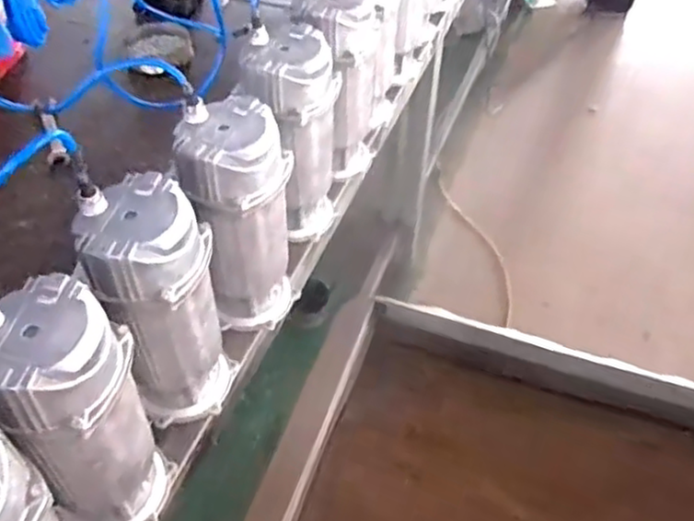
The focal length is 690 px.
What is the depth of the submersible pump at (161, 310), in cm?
77.8
